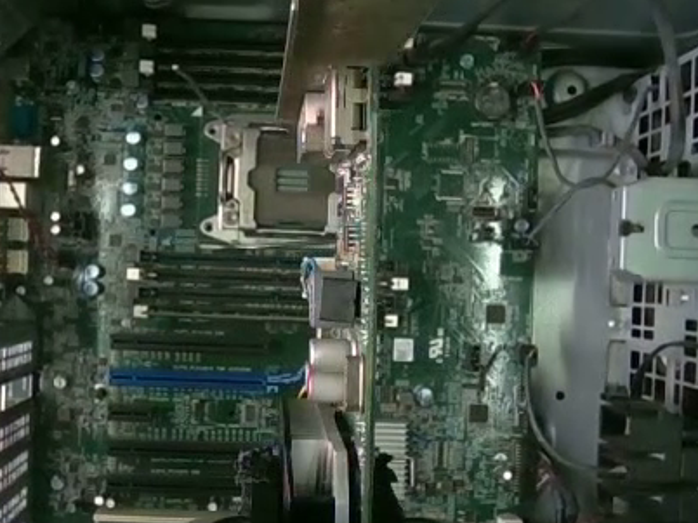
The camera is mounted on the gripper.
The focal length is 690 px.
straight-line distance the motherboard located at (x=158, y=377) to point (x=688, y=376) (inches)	11.1
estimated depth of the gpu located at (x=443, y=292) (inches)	15.9
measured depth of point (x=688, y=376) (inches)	14.4
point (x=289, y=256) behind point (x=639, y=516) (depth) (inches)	2.1
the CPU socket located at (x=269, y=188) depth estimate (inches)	15.4
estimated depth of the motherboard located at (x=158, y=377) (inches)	15.0
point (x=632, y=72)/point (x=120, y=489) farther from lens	point (x=632, y=72)
